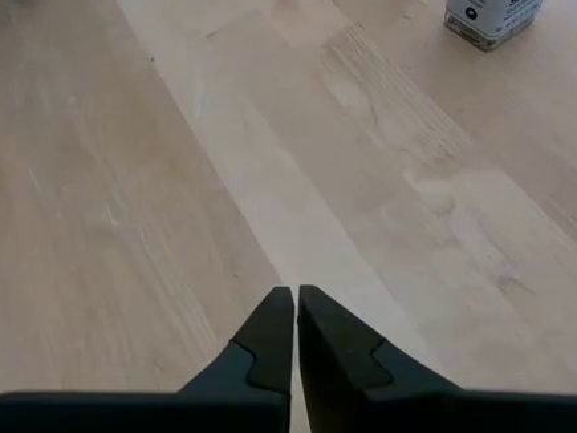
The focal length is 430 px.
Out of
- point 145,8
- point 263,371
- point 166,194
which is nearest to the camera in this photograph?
point 263,371

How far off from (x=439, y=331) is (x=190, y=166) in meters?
0.180

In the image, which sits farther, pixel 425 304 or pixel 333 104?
pixel 333 104

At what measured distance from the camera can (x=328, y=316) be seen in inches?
3.36

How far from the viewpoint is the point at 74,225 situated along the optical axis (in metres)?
0.277

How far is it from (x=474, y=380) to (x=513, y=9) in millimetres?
213

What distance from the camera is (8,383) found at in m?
0.236

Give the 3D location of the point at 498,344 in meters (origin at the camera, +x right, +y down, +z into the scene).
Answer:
(0.101, 0.062, 0.215)

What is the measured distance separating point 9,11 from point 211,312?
366 mm

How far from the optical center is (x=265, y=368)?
6.3 cm

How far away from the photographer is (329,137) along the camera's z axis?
0.280m

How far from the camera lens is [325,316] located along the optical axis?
8.5 cm

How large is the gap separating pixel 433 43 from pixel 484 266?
0.520 feet

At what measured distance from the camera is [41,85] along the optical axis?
33.9 cm

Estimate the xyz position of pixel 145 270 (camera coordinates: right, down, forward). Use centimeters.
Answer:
(-8.8, 3.3, 25.6)

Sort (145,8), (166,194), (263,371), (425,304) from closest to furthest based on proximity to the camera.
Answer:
(263,371)
(425,304)
(166,194)
(145,8)

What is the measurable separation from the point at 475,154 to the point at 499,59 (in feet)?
0.245

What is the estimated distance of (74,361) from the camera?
237mm

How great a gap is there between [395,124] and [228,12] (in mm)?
169

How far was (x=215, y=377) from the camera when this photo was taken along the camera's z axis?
60 millimetres

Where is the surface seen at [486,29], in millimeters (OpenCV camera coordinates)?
(122, -116, 280)

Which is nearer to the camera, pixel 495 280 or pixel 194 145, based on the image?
pixel 495 280
